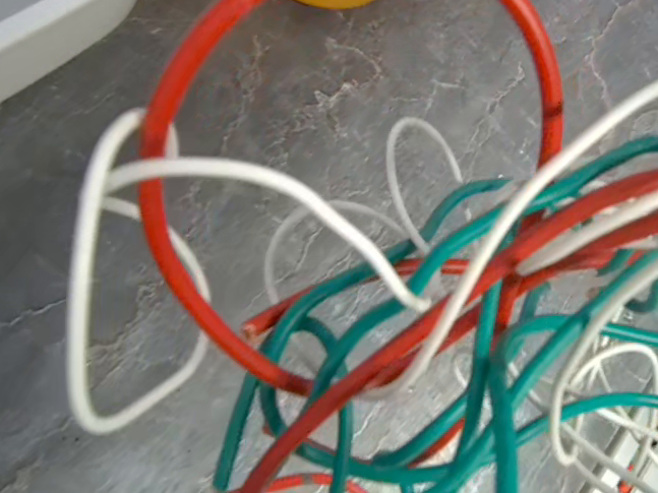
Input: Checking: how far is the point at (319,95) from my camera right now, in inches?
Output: 11.7in
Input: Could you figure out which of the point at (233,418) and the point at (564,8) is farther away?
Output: the point at (564,8)
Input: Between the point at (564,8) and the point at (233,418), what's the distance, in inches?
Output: 10.4in
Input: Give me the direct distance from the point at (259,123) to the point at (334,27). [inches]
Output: 2.2in
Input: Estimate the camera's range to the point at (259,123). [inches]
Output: 11.2in
